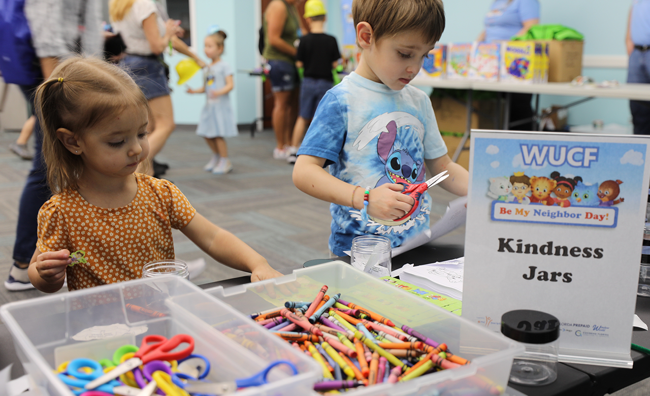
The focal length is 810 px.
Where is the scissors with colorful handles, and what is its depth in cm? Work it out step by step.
Pixel: (234, 384)
Endpoints: (187, 391), (296, 368)
Apparent size = √((296 − 187)² + (391 − 368)²) = 111 px
Real size ≈ 10.8 cm
Distance = focal length × real size / apparent size = 810 × 10.8 / 111 = 78.8 cm
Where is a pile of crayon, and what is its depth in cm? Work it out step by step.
Pixel: (358, 344)
Endpoints: (251, 315), (498, 387)
Apparent size = √((498 − 251)² + (387 − 315)²) = 257 px
Real size ≈ 28.3 cm
Distance = focal length × real size / apparent size = 810 × 28.3 / 257 = 89.2 cm
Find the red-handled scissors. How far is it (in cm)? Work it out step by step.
Pixel: (149, 354)
Endpoints: (84, 386), (190, 337)
Apparent size = √((190 − 84)² + (386 − 337)²) = 117 px
Real size ≈ 12.0 cm
Distance = focal length × real size / apparent size = 810 × 12.0 / 117 = 83.1 cm
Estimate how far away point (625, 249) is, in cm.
92.5
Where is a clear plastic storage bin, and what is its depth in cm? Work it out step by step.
Pixel: (395, 308)
Endpoints: (205, 290), (510, 368)
Apparent size = √((510 − 205)² + (368 − 290)²) = 315 px
Real size ≈ 36.7 cm
Distance = focal length × real size / apparent size = 810 × 36.7 / 315 = 94.4 cm
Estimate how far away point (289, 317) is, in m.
0.951
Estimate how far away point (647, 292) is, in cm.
114.6
